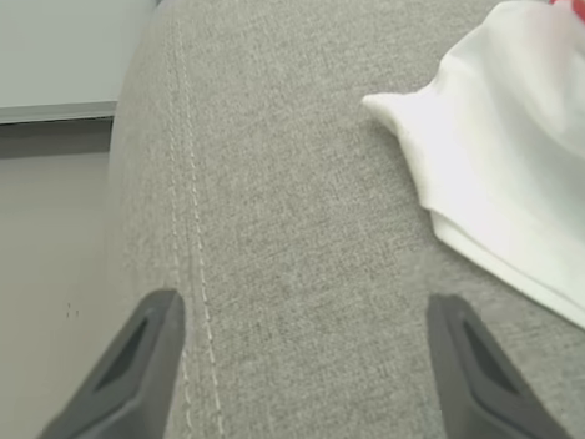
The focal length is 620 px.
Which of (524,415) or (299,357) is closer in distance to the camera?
(524,415)

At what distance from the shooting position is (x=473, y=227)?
14.3 centimetres

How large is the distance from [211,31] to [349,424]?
0.198 meters

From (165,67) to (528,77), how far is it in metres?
0.166

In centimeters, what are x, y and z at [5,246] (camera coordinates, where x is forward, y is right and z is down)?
(63.1, -30.0, 2.8)

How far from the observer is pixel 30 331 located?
550 millimetres

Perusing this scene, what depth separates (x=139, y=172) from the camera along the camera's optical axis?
0.233 m

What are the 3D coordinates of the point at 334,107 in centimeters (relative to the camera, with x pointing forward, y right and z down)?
(19.9, 1.3, -3.5)

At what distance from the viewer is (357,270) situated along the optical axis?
0.483ft

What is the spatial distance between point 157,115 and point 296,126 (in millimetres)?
76

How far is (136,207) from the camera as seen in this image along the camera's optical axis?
0.217 metres

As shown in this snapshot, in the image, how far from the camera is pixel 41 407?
488mm

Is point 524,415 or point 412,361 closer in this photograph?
point 524,415

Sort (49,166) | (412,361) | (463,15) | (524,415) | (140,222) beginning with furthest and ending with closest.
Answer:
(49,166)
(463,15)
(140,222)
(412,361)
(524,415)

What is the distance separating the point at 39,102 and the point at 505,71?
65.0 cm

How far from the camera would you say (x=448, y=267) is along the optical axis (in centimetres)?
14.2

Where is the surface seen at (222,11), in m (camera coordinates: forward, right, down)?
(0.279, -0.031, -0.093)

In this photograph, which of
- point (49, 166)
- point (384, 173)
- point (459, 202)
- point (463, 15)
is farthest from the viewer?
point (49, 166)

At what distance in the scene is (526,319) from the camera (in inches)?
5.06

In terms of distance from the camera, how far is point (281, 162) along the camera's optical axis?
185 millimetres

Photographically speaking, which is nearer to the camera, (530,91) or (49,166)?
(530,91)

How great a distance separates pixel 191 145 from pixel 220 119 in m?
0.014

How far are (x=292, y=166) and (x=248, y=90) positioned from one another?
0.051 metres
